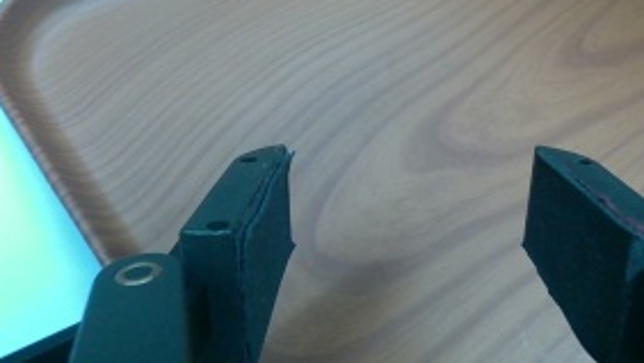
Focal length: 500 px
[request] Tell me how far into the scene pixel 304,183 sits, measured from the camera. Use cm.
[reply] 15.6cm
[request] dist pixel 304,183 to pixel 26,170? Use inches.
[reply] 3.2in
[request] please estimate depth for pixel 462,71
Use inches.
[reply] 6.8in
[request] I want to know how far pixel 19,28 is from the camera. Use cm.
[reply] 16.1cm
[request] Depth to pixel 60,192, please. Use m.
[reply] 0.138m
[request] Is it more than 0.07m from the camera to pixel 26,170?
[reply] yes
